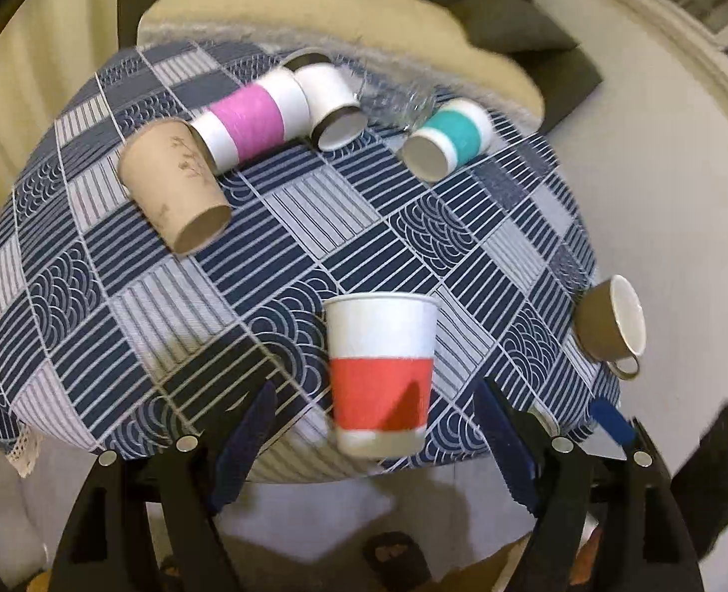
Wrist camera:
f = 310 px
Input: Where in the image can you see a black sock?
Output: Black sock not found.
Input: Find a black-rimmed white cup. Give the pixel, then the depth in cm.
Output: (332, 108), 22.9cm
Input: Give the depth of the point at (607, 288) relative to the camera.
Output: 26.2cm.
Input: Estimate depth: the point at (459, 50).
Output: 56.3cm.
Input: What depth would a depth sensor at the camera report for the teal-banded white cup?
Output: 25.8cm.
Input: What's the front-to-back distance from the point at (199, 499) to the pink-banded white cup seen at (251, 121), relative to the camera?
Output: 14.3cm.
